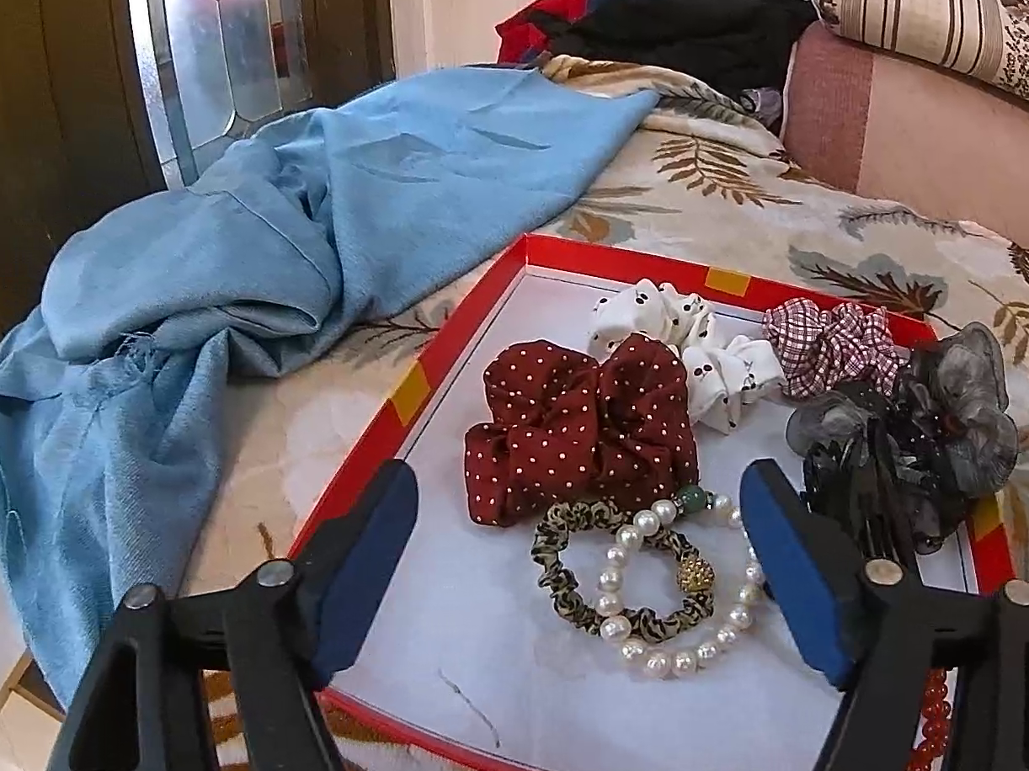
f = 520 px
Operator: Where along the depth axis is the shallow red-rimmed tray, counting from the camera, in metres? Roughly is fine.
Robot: 0.14
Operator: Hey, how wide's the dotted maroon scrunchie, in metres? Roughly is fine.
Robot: 0.09
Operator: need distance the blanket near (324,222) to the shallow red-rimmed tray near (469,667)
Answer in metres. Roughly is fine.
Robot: 0.29
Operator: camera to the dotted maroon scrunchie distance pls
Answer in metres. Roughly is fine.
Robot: 0.18
